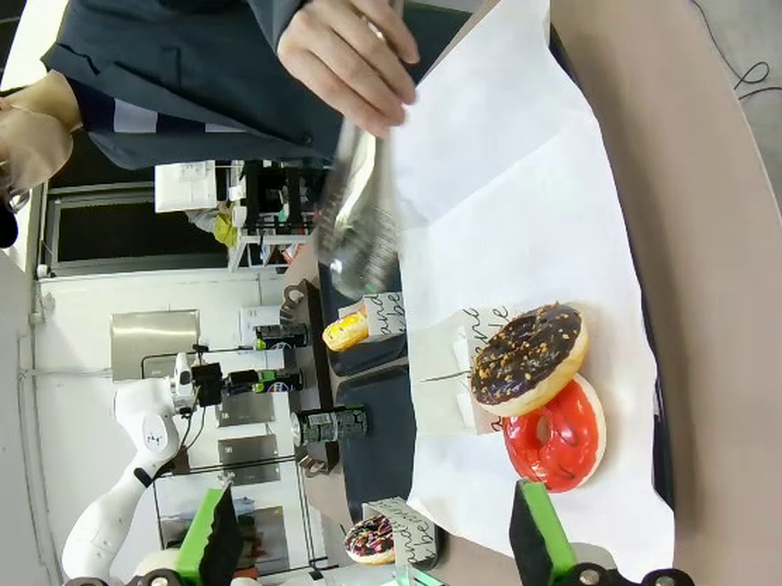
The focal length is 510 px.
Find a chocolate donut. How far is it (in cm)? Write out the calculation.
Pixel: (525, 364)
Opposite edges: (479, 403), (581, 316)
Span in pixels = sqrt((581 - 479)^2 + (403 - 316)^2) = 134 px
Actual span: about 9.1 cm
Distance = focal length * actual span / span in pixels = 510 * 9.1 / 134 = 34.6 cm
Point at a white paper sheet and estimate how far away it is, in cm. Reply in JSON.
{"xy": [514, 221], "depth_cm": 39.7}
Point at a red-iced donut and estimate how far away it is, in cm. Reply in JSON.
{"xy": [557, 441], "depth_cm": 32.6}
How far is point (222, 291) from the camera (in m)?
4.18
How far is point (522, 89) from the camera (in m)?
0.35
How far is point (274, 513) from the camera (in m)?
3.85
